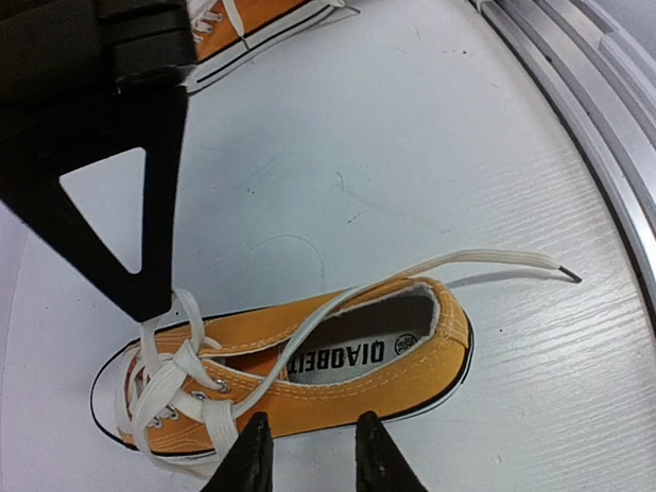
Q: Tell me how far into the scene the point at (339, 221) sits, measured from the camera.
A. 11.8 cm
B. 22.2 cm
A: B. 22.2 cm
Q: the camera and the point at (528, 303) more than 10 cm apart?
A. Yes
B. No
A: A. Yes
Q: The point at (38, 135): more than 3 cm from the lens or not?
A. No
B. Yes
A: B. Yes
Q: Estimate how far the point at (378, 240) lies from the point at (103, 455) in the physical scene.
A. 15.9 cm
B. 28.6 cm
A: B. 28.6 cm
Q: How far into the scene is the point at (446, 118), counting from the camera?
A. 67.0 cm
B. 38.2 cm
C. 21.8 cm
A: C. 21.8 cm
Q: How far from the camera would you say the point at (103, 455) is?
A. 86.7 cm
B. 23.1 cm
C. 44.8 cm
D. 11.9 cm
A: B. 23.1 cm
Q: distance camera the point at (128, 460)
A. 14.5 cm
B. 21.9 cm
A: B. 21.9 cm
